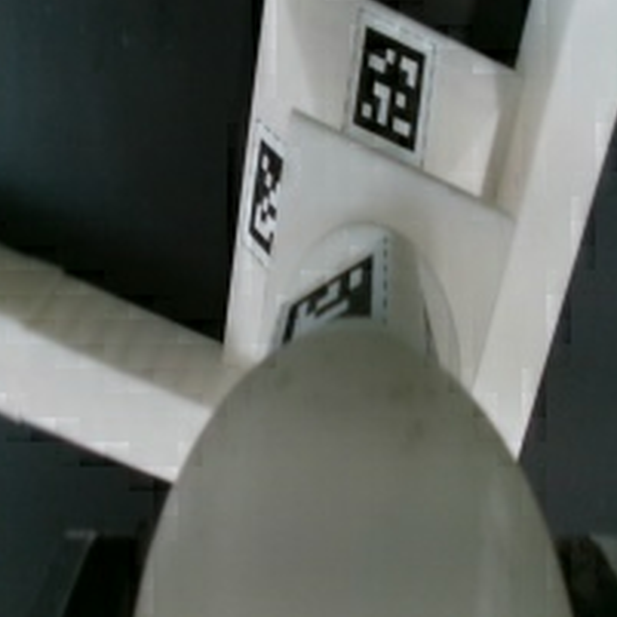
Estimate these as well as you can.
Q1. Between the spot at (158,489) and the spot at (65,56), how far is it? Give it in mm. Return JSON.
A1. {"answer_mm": 107}

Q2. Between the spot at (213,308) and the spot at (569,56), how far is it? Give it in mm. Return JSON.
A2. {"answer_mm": 132}

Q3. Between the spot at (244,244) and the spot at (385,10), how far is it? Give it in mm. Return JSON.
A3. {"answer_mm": 67}

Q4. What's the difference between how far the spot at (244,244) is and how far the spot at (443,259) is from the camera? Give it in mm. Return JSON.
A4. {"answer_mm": 57}

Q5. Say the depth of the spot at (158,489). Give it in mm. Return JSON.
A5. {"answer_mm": 216}

